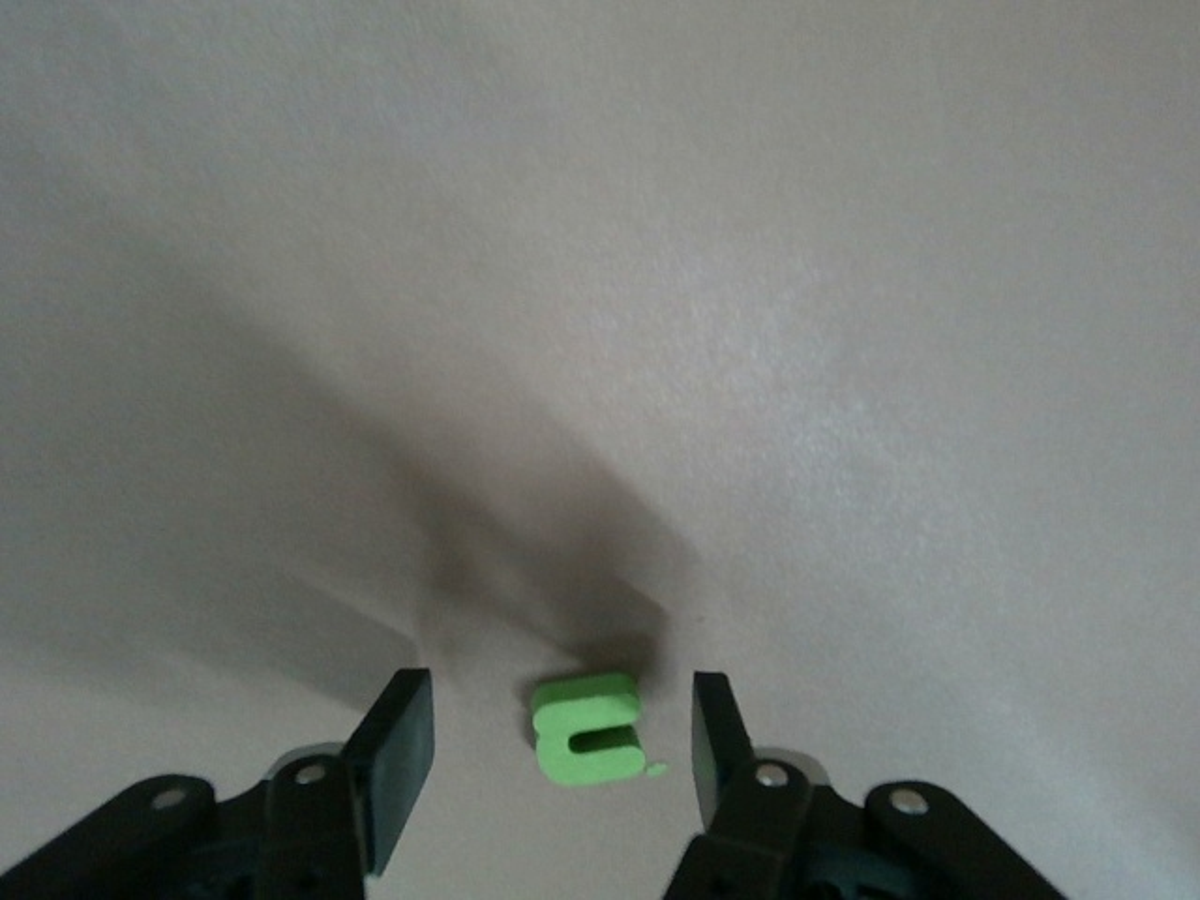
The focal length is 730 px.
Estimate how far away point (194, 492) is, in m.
0.139
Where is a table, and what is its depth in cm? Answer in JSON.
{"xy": [750, 284], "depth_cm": 14.4}
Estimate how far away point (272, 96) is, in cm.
12.2
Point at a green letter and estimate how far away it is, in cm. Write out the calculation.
Pixel: (587, 726)
Edges: (581, 676), (594, 784)
Size in the image = √((594 − 581)² + (784 − 676)²) = 109 px
True size ≈ 2.5 cm
Distance = focal length × true size / size in the image = 730 × 2.5 / 109 = 16.7 cm
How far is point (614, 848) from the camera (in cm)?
17.8
